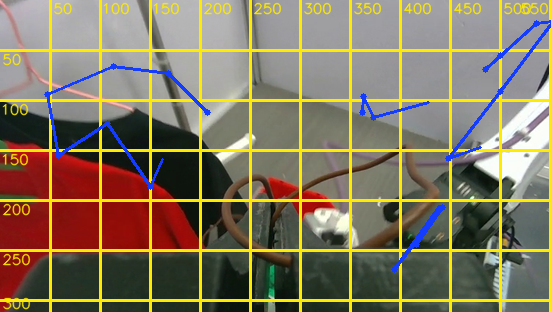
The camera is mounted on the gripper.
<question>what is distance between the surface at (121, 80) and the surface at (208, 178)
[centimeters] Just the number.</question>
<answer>40.1</answer>
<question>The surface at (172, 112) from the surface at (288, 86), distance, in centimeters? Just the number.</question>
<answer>42.1</answer>
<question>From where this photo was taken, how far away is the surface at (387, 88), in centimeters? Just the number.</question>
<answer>91.1</answer>
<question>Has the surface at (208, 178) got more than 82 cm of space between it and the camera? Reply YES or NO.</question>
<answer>NO</answer>
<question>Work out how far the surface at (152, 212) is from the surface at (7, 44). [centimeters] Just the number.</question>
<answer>39.0</answer>
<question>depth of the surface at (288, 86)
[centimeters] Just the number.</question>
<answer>110.9</answer>
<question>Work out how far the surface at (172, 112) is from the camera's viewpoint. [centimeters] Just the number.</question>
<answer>88.1</answer>
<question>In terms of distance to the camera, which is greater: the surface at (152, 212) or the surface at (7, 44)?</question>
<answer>surface at (7, 44)</answer>
